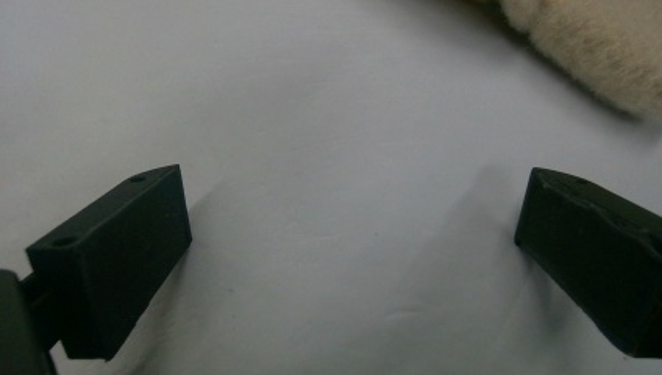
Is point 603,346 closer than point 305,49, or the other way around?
point 603,346

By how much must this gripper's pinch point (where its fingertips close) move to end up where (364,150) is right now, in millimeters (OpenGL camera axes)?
(6, 7, -1)

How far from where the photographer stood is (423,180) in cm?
10.5

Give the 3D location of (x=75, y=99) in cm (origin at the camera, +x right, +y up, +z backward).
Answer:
(-8.7, 3.0, -11.4)

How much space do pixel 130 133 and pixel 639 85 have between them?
16.3 centimetres

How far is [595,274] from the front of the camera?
0.064 metres

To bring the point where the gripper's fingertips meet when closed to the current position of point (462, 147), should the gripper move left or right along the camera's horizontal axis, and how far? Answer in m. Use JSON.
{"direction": "right", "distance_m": 0.038}

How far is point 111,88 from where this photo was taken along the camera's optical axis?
0.381 feet

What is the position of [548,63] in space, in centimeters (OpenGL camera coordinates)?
(8.2, 4.7, -12.6)

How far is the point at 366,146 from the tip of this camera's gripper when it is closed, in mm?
11

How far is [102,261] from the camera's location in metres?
0.059

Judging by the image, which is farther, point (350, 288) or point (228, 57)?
point (228, 57)

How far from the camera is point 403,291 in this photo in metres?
0.091

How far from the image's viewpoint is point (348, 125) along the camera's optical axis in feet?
0.368

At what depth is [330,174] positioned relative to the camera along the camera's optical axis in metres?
0.105

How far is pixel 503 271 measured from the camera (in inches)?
3.68

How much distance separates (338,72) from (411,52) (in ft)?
0.097

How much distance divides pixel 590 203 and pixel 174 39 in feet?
0.452

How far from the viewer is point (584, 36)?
11.1cm

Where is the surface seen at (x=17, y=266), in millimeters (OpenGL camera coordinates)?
(-85, -21, -91)

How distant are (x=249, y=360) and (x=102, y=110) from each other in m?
0.093

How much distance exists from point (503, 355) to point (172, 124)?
117 millimetres

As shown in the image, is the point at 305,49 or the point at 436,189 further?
the point at 305,49

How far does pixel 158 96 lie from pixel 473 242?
11.2 centimetres

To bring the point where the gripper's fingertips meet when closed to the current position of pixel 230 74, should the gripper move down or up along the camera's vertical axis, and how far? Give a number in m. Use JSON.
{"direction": "up", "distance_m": 0.036}
